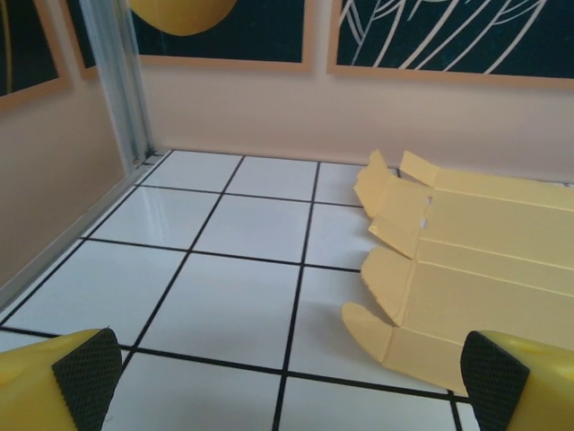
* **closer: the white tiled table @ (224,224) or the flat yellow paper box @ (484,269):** the flat yellow paper box
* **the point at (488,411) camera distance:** 81 mm
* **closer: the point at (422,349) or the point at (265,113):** the point at (422,349)
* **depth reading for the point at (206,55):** 449 mm
